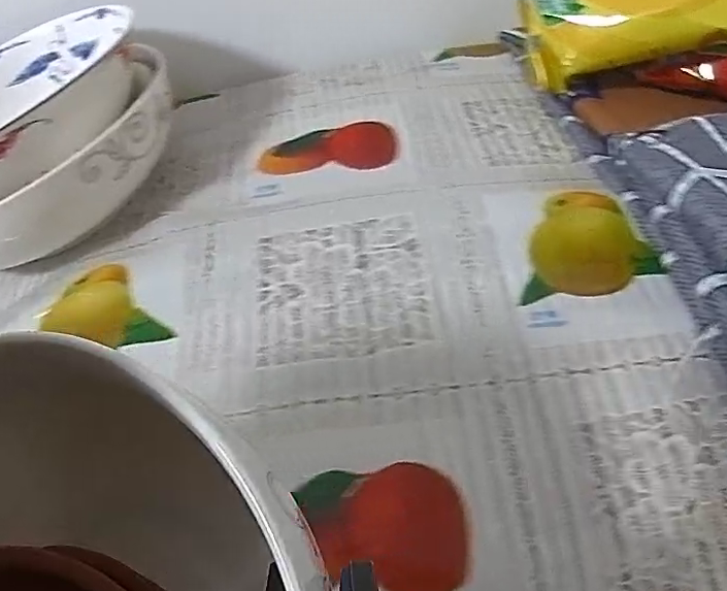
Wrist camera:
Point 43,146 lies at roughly 29.8cm from the camera.
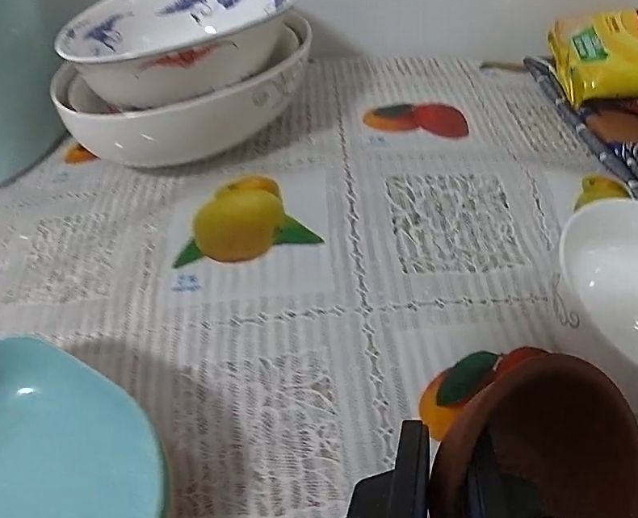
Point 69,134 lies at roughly 38.7cm from the camera.
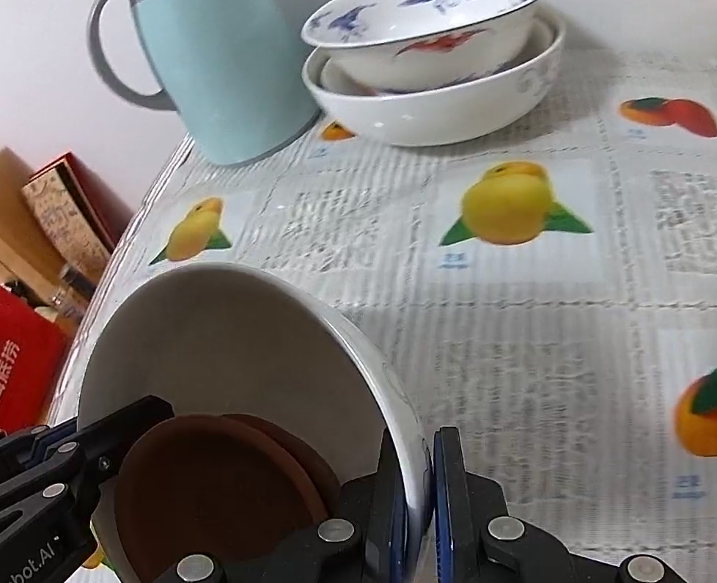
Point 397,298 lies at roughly 24.7cm from the camera.
